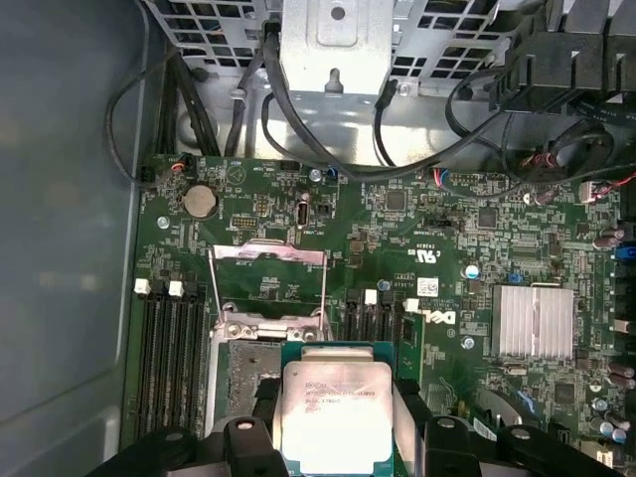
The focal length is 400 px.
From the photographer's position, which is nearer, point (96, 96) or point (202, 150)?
point (96, 96)

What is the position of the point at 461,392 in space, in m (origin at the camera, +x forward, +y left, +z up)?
(0.241, -0.090, -0.092)

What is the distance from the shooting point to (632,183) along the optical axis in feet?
0.783

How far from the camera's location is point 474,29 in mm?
205

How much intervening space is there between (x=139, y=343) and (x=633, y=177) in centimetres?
32.0

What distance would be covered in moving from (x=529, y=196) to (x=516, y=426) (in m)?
0.180

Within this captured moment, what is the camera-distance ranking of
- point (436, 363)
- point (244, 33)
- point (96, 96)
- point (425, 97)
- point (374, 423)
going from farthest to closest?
point (425, 97), point (436, 363), point (244, 33), point (96, 96), point (374, 423)

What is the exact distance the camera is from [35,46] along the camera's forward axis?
6.05 inches

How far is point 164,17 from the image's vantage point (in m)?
0.210

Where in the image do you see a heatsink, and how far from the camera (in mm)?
(533,320), 233 mm

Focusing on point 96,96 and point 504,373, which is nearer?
point 96,96

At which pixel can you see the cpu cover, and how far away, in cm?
(269, 248), 24.1 cm

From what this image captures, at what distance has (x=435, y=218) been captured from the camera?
246 millimetres

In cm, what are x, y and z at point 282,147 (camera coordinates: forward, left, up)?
(26.3, 2.2, 6.4)

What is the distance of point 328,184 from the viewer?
0.821 feet

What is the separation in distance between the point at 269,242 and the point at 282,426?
11.6cm

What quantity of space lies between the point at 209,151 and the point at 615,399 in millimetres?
301

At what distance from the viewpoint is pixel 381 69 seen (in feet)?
0.558

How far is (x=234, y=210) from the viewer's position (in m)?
0.250
